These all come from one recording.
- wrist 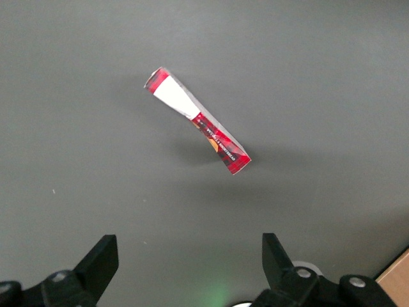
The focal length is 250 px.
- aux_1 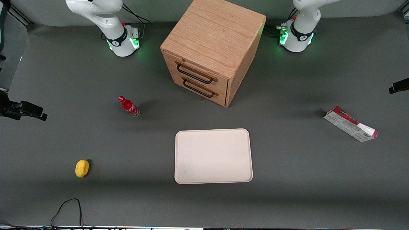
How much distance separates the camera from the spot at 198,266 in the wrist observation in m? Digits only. 0.618
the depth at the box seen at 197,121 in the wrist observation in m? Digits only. 0.394
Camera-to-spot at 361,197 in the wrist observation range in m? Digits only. 0.555
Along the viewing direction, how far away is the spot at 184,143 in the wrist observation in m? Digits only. 0.523
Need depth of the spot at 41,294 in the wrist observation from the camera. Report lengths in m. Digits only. 0.098
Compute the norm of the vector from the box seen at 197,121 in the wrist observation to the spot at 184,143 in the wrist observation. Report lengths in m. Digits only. 0.136
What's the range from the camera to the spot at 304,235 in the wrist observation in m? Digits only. 0.588
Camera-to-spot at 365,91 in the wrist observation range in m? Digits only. 0.486
